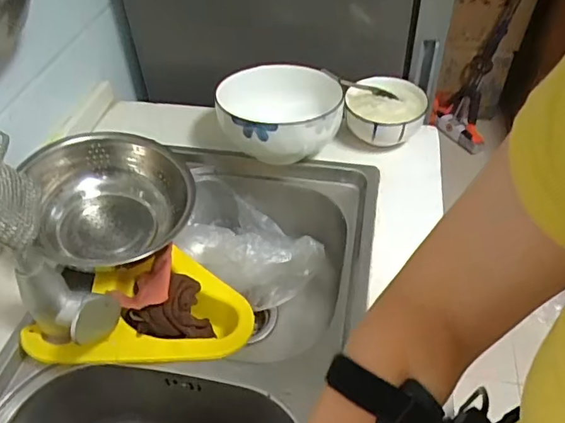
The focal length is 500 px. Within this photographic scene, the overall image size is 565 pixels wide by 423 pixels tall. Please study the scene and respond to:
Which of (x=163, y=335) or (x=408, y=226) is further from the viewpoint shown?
(x=408, y=226)

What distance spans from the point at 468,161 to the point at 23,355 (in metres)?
1.680

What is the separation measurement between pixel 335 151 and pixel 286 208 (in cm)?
12.0

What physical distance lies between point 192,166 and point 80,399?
35.9cm

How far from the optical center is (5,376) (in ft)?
1.771

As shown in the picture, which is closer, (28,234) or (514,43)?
(28,234)

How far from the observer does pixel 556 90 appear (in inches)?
9.08

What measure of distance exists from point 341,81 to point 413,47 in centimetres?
20.8

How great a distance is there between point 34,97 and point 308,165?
46.7 cm

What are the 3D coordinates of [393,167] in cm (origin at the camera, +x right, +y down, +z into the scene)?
(17.0, -6.7, 76.1)

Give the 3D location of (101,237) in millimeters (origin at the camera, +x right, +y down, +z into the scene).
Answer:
(-246, 35, 677)

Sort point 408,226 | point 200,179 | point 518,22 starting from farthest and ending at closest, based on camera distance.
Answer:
point 518,22
point 200,179
point 408,226

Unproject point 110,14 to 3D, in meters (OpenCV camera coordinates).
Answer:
(-0.293, -0.336, 0.851)

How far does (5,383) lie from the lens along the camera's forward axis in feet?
1.767

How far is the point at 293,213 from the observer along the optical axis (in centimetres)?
80.1

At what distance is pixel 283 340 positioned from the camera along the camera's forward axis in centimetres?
83.4

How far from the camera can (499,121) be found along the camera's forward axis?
201.6cm

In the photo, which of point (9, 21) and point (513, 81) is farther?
point (513, 81)

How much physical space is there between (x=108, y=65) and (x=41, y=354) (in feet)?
1.967

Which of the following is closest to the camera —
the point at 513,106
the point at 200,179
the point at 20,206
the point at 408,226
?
the point at 20,206

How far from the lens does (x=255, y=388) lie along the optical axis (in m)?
0.546

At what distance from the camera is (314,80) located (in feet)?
2.444

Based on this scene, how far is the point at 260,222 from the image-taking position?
0.813 m
